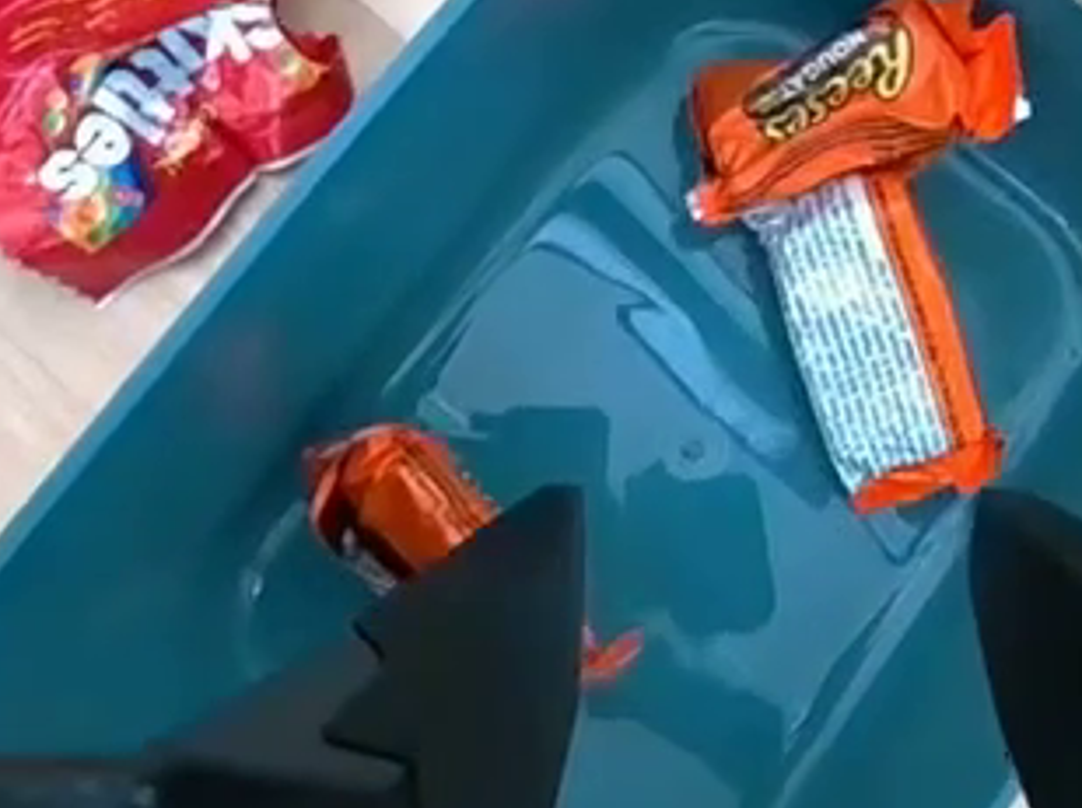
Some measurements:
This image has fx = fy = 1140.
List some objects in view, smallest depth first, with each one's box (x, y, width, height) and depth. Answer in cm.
- orange candy packet: [305, 423, 336, 263], 19.8 cm
- orange candy packet: [742, 168, 259, 346], 21.8 cm

